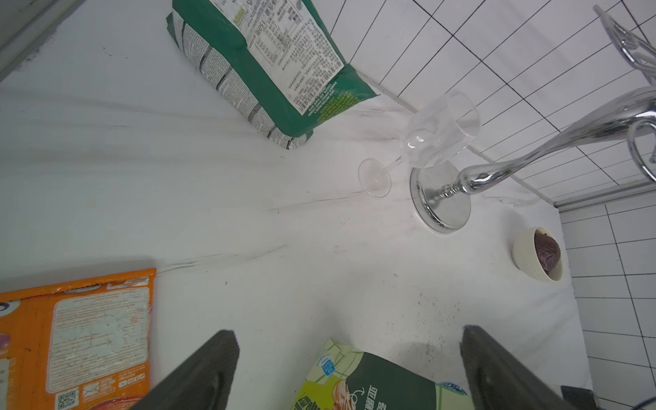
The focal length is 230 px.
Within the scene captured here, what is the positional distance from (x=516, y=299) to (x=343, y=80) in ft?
1.826

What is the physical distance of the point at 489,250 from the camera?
0.489m

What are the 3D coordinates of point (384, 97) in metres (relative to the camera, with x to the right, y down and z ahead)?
(0.117, -0.206, 0.471)

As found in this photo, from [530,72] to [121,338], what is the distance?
26.65 inches

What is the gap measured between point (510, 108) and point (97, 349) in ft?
2.314

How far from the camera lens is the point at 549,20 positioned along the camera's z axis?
13.72 inches

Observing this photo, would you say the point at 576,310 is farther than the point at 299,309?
Yes

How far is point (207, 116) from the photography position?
30.9 cm

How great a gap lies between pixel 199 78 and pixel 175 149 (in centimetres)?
10.3

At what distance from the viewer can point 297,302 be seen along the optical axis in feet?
0.963

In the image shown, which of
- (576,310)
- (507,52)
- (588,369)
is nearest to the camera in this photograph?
(507,52)

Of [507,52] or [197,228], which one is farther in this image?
[507,52]

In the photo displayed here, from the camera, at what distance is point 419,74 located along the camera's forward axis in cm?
46.6

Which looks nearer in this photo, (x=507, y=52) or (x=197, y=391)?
(x=197, y=391)

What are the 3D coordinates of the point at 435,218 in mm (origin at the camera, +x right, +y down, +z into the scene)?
(198, 22, 417)

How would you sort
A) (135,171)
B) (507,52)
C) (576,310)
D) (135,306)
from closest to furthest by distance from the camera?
(135,306) → (135,171) → (507,52) → (576,310)

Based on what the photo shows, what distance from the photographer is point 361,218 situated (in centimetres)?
36.9

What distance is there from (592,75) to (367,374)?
59.5 centimetres

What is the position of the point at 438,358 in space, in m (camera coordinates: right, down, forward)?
(0.174, 0.227, 0.359)

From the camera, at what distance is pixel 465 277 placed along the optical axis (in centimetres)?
43.5

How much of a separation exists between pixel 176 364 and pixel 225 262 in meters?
0.096

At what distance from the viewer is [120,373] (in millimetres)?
200

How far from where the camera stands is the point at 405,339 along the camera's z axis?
343mm
